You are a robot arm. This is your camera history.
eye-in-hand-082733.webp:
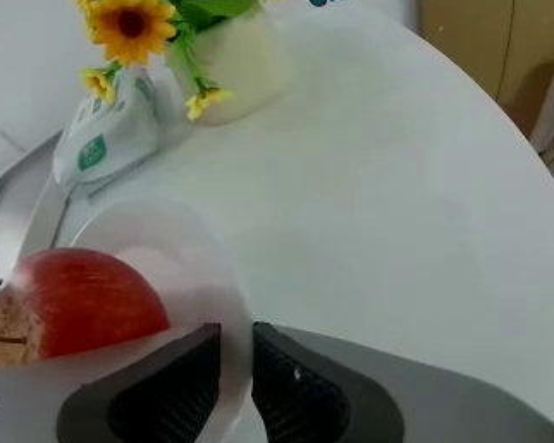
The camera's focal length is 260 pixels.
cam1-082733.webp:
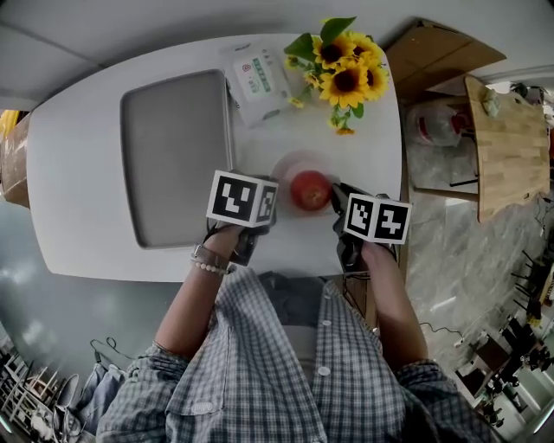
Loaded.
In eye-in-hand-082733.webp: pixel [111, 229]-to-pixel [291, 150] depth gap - 37 mm
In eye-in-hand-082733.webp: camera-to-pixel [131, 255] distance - 136 mm
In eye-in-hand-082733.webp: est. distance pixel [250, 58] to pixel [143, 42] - 99 mm
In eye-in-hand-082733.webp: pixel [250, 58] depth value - 166 mm
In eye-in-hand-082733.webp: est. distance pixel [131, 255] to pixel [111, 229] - 20 mm
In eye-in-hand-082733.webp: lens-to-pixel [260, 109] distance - 199 mm
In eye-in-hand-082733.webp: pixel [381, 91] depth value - 172 mm
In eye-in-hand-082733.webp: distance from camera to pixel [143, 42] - 85 mm
